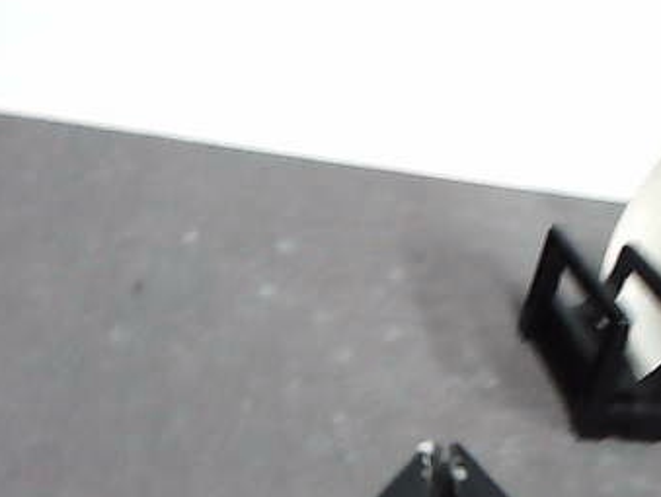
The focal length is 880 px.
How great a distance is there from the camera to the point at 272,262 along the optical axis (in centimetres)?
61.6

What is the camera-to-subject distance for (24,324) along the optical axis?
0.49 meters

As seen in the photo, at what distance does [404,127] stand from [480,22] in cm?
11.5

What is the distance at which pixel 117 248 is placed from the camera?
0.59 m

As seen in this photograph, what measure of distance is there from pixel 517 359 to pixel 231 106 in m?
0.37

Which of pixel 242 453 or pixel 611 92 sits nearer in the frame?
pixel 242 453

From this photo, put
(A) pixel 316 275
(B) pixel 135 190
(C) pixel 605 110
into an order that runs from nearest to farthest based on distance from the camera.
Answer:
1. (A) pixel 316 275
2. (B) pixel 135 190
3. (C) pixel 605 110

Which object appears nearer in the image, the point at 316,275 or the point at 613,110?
the point at 316,275

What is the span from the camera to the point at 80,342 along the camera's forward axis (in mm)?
487

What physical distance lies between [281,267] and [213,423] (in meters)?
0.19

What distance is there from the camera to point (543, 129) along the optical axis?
83.9cm

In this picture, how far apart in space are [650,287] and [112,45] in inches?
18.83

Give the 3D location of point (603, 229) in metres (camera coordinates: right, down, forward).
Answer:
(0.253, -0.019, 0.802)

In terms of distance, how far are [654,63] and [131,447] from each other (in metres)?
0.63

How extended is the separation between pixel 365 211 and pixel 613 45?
0.29 m

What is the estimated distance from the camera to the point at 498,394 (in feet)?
1.67

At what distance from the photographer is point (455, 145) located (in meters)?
0.83

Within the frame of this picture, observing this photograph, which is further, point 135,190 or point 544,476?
point 135,190

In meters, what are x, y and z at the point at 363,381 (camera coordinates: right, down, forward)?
(0.018, 0.075, 0.499)

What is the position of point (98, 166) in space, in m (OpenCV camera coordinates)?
(-0.176, -0.062, 0.714)

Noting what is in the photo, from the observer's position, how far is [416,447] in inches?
17.69

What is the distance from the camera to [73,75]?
0.77 m

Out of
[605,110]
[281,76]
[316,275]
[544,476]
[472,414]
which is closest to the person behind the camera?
[544,476]
